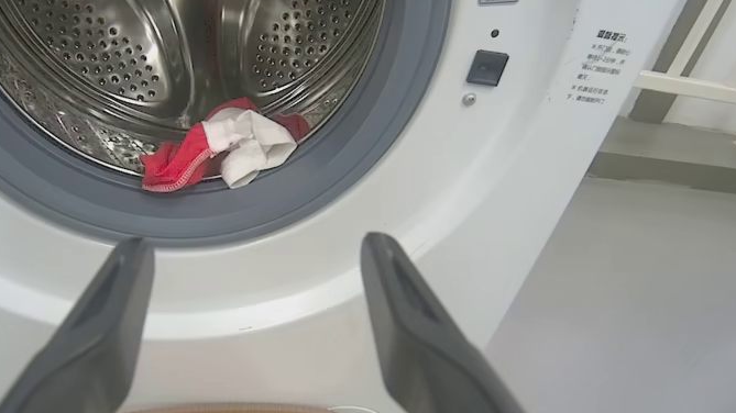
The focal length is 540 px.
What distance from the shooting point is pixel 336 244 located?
40.8 cm

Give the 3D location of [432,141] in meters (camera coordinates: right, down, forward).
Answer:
(0.042, -0.044, 0.378)

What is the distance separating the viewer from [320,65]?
0.685 meters

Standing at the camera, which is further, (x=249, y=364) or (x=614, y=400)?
(x=614, y=400)

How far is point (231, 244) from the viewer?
38.8 centimetres

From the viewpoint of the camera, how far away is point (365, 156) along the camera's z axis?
371 mm

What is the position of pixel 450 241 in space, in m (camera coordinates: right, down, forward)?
(0.057, 0.025, 0.408)

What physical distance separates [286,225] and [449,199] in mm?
117

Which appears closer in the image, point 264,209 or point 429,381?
point 429,381

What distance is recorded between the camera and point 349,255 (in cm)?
41.6

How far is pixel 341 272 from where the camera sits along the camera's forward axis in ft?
1.386

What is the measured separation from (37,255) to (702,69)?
1.708 metres

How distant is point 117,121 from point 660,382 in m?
0.863

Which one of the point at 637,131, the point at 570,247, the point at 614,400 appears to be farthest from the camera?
the point at 637,131

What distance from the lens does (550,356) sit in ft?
2.845

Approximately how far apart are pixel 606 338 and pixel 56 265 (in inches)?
33.56

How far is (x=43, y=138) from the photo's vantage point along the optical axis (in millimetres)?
371

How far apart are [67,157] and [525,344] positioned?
0.721 meters

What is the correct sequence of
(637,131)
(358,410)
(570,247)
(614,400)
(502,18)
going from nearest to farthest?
1. (502,18)
2. (358,410)
3. (614,400)
4. (570,247)
5. (637,131)

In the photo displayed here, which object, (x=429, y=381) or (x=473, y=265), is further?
(x=473, y=265)

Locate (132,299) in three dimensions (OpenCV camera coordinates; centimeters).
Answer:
(-3.7, 1.5, 8.1)

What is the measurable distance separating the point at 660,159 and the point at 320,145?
4.367 feet

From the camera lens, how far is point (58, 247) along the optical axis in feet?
1.146
